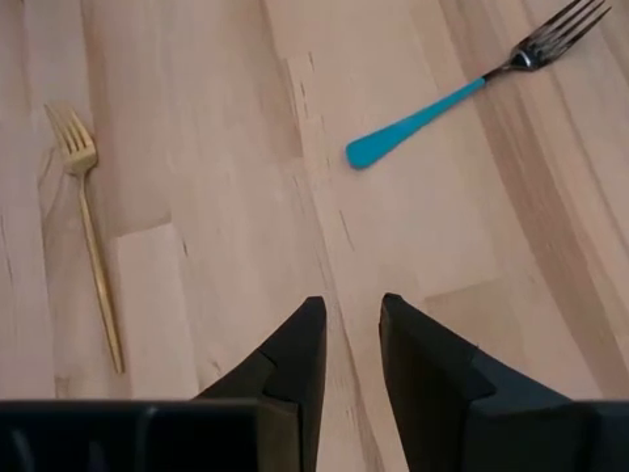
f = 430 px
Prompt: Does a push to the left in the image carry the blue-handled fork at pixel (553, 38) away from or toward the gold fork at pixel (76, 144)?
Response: toward

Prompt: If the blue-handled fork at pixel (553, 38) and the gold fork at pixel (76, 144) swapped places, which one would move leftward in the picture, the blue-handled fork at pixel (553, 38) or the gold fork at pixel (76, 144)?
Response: the blue-handled fork

